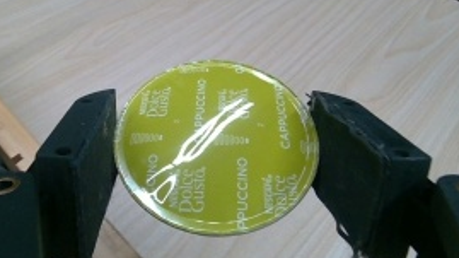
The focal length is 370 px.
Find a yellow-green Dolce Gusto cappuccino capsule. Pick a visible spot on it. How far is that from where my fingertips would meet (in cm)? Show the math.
Where the fingertips would meet: at (212, 125), depth: about 11.4 cm
Yellow-green Dolce Gusto cappuccino capsule: at (217, 144), depth: about 8.2 cm
Ahead = object depth - fingertip depth = 8.2 - 11.4 = -3.2 cm
Right of the fingertips: about -0.1 cm
Down from the fingertips: about 0.2 cm
Total distance = sqrt(ahead^2 + right^2 + down^2) = sqrt((-3.2)^2 + (-0.1)^2 + 0.2^2) = 3.2 cm
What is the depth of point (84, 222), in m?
0.071
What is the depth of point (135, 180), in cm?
8.0
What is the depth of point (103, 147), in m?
0.083
